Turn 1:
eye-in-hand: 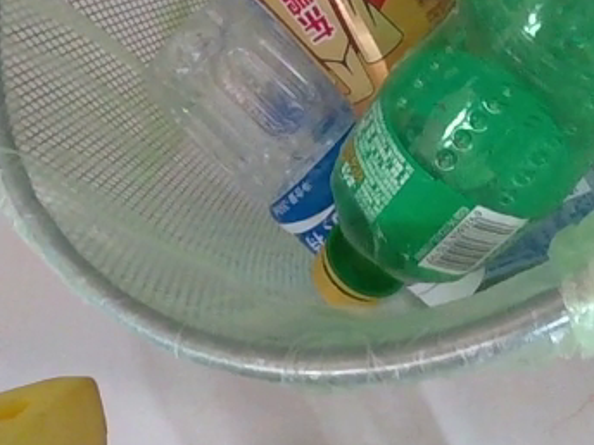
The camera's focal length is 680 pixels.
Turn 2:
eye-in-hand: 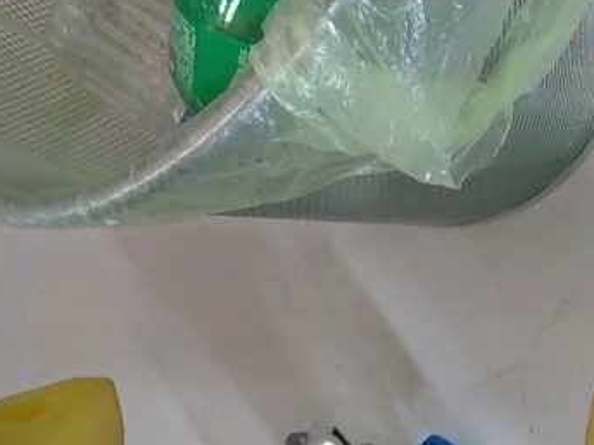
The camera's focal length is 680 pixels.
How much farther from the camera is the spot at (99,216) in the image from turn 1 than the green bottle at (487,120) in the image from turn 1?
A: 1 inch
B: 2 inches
B
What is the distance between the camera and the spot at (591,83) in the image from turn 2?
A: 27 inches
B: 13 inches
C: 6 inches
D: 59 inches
B
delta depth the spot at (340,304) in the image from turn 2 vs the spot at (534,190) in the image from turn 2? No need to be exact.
4 inches
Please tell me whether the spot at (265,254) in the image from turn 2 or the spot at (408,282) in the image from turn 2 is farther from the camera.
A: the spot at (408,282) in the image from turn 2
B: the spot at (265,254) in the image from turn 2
B
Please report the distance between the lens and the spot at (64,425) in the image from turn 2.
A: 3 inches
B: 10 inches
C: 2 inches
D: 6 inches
A
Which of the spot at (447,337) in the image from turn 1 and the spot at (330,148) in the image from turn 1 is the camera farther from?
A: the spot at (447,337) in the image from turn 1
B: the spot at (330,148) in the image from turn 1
B
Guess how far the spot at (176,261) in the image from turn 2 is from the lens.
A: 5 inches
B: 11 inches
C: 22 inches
C
